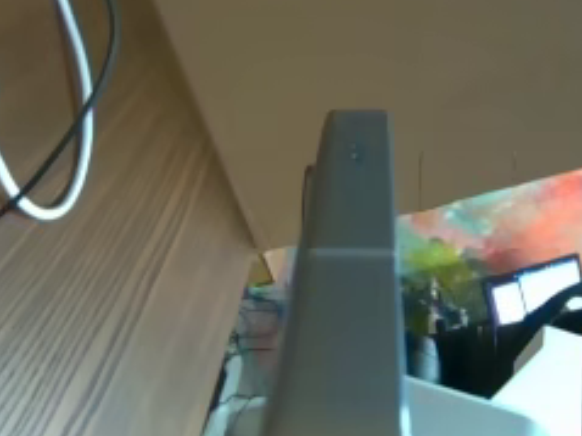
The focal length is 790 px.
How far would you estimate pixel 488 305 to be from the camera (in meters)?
2.508

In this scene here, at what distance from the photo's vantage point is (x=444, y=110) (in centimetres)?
87.4

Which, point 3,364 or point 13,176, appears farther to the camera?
point 13,176

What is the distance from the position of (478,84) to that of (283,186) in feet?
0.874

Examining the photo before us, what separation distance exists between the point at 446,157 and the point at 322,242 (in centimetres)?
83.9

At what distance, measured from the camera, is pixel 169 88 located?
859 mm

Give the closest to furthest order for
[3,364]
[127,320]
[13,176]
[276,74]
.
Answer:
1. [3,364]
2. [13,176]
3. [127,320]
4. [276,74]

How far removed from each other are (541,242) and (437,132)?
1746 mm

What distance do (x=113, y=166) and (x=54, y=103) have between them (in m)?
0.087

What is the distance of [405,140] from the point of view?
0.903 metres

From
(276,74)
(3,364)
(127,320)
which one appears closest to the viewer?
(3,364)

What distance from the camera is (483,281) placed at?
2559 mm

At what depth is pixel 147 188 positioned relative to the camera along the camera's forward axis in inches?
29.72

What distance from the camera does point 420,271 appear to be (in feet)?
8.615

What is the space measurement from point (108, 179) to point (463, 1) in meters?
0.403

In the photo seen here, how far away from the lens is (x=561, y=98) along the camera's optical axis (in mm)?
839

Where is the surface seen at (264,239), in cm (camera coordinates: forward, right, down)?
(101.6, -3.2, 2.8)

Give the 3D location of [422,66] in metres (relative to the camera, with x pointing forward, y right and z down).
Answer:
(0.853, 0.145, -0.165)

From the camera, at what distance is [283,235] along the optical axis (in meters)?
1.007

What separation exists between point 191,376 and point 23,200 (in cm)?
27.5

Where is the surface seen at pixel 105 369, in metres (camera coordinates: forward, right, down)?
(0.620, -0.141, 0.116)
